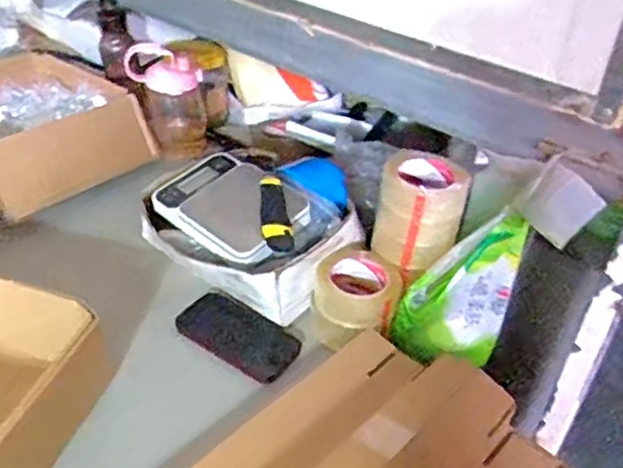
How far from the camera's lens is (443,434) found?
0.729 m

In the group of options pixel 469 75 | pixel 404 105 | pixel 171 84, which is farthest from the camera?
pixel 171 84

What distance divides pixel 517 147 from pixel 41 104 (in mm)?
918

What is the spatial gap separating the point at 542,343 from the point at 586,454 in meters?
0.157

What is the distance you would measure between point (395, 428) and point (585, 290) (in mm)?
337

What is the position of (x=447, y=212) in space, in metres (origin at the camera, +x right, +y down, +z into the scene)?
(0.182, -0.028, 0.861)

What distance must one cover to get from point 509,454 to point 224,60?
0.982m

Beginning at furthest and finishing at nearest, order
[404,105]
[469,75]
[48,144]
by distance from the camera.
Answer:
[48,144]
[404,105]
[469,75]

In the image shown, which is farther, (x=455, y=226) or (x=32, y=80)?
(x=32, y=80)

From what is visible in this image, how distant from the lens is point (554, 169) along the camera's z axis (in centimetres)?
76.0

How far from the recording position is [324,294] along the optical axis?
0.861m

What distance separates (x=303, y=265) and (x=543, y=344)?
37.3 cm

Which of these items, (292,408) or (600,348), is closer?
(292,408)

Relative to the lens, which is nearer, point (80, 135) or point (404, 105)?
point (404, 105)

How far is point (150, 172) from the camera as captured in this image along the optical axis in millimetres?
1156

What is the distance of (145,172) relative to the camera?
115.8 centimetres

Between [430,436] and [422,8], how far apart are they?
67.2 centimetres

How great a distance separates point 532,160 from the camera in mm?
773

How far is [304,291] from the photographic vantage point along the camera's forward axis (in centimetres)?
85.8

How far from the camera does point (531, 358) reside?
0.953 metres

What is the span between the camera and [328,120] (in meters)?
1.437

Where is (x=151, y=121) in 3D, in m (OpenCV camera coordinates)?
(-0.297, -0.209, 1.195)

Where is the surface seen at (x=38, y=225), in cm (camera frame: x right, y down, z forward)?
(-43.1, -1.4, 102.4)
